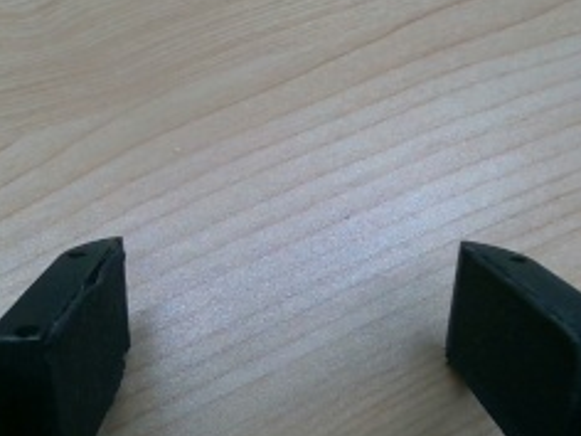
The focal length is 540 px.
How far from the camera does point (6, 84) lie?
137 mm

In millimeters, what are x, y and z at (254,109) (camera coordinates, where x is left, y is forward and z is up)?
(10, 140, 28)

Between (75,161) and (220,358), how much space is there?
6.1 centimetres

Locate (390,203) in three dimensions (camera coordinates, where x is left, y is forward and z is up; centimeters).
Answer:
(-2.3, 12.7, 0.3)

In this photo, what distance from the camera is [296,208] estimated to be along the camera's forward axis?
124mm

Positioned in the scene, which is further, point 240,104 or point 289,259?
point 240,104

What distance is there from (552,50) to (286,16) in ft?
0.253

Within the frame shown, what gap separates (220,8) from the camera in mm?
162

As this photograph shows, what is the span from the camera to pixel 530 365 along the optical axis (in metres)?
0.076

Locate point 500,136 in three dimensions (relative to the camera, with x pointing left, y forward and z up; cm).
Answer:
(-5.3, 14.3, 2.0)

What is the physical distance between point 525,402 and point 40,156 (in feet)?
0.371

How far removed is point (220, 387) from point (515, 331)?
0.052 m

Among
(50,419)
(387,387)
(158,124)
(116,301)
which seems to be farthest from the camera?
(158,124)

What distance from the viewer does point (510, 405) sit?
0.080m

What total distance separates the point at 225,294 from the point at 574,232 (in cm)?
8.1

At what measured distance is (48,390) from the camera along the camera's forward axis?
0.194 ft

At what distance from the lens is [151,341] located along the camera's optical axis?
0.338ft

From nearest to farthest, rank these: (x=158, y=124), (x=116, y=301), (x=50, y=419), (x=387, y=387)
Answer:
1. (x=50, y=419)
2. (x=116, y=301)
3. (x=387, y=387)
4. (x=158, y=124)

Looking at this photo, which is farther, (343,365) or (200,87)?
(200,87)

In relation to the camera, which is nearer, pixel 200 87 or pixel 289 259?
pixel 289 259

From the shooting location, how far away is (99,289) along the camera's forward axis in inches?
2.93

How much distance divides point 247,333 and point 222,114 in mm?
60

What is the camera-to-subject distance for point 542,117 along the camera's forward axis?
0.484 ft
